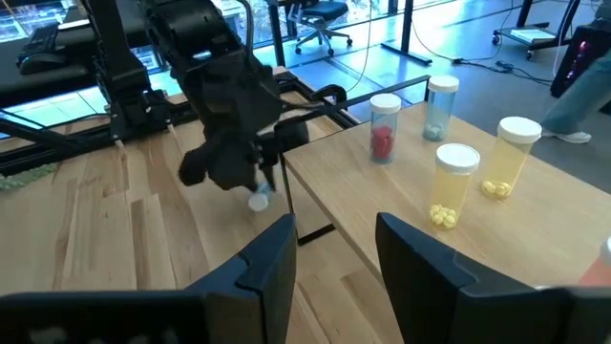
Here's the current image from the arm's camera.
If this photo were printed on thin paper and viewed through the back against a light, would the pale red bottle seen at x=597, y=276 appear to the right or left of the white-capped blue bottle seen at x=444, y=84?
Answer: Left
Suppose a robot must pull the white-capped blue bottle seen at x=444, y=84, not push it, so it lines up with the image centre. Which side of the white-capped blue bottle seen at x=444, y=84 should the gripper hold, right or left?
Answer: Left
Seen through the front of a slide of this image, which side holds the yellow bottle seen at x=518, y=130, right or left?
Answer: Right
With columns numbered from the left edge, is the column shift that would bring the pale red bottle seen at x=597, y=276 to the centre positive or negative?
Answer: Negative
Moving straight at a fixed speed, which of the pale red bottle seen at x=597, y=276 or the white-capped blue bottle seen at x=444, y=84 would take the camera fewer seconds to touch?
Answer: The pale red bottle
